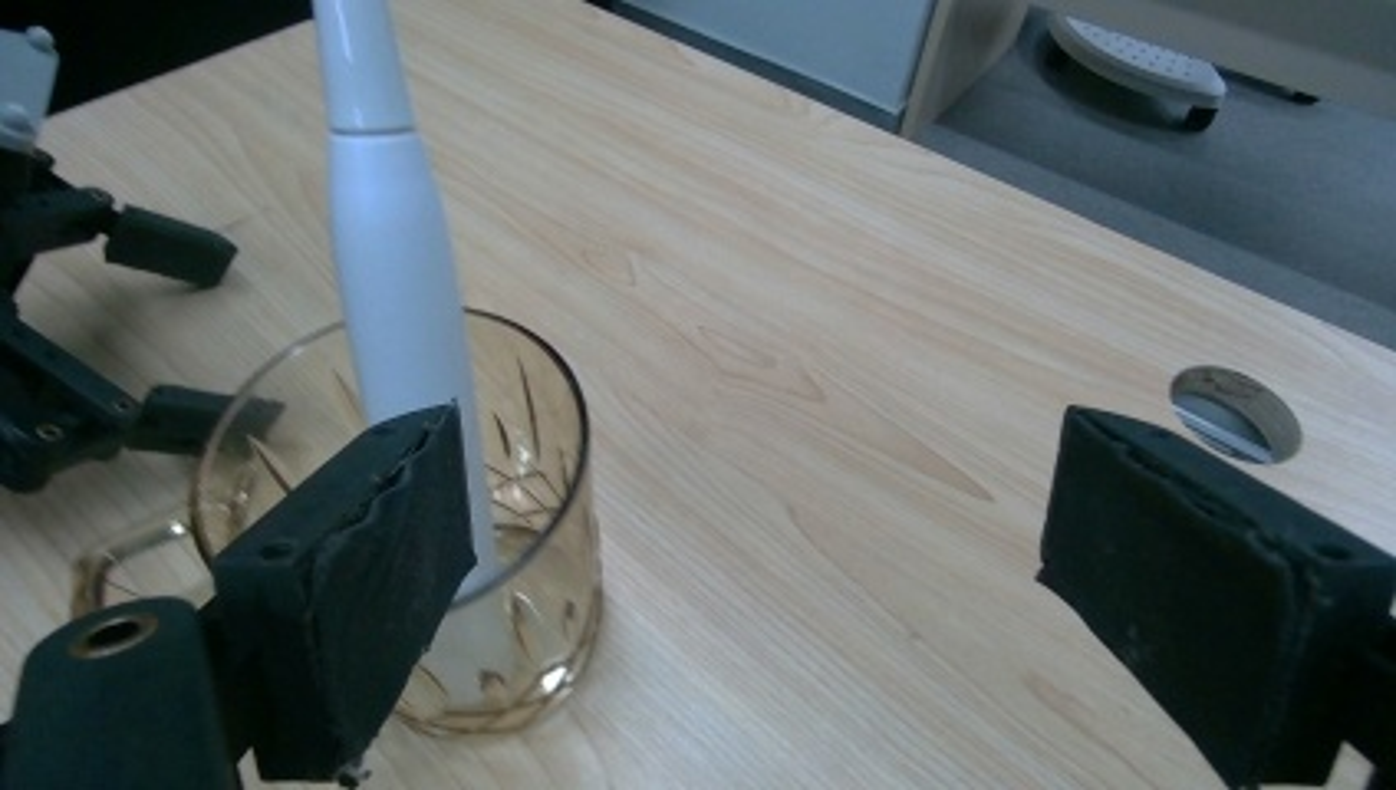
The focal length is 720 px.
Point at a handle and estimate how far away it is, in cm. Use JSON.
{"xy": [390, 248], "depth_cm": 13.8}
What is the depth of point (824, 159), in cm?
38.5
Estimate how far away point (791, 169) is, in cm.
37.8
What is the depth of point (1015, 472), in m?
0.267
